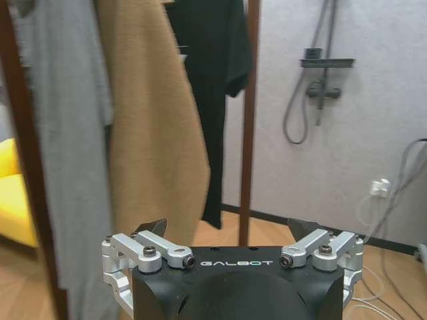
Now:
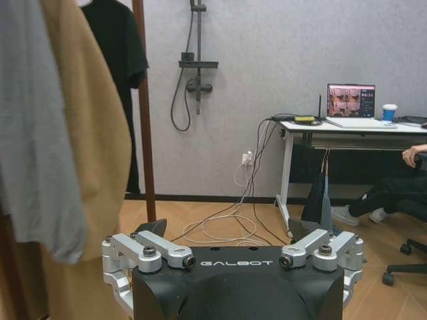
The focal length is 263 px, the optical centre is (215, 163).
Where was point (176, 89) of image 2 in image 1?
[293, 93]
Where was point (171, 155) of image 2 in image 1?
[279, 170]
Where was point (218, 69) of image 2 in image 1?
[352, 68]
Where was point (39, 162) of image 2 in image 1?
[59, 203]
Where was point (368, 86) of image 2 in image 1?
out of view
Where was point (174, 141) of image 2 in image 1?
[284, 155]
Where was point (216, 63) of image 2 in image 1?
[350, 61]
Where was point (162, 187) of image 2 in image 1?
[263, 204]
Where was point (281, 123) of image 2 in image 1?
out of view
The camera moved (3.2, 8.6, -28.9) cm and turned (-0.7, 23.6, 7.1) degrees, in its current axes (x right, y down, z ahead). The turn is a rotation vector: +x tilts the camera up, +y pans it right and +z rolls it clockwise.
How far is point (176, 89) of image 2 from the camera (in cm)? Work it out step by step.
In image 1: (293, 93)
Lens distortion: small
With the camera's turn undone = (293, 93) rotated by (0.7, -23.6, -7.1) degrees = (173, 89)
Parallax in x = 173 − 176 = -3 px, too small to triangulate
Estimated depth ≈ 197.1 cm
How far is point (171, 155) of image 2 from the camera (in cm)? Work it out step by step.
In image 1: (279, 170)
Lens distortion: small
With the camera's turn undone = (279, 170) rotated by (0.7, -23.6, -7.1) degrees = (169, 166)
Parallax in y = 166 − 155 = 11 px
Pixels from centre = 166 − 163 = 3 px
Depth = (focal length × move down − pixels from centre × move ahead) / parallax = (263 × 8.6 − 3 × (-28.9)) / 11 = (2261.8 − (-86.7)) / 11 = 2348.5 / 11 = 213.5 cm
